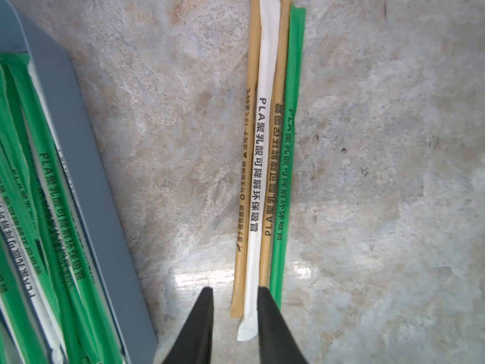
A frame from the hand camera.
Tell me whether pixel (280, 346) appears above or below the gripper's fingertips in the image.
Below.
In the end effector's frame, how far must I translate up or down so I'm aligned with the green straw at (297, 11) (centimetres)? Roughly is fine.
Up: 12 centimetres.
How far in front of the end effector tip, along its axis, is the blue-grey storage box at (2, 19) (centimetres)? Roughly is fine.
9 centimetres.
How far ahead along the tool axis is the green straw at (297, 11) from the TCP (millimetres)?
117 millimetres.
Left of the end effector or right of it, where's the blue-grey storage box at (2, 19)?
Left.
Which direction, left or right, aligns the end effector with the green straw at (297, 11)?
Right.
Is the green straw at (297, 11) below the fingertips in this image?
No.
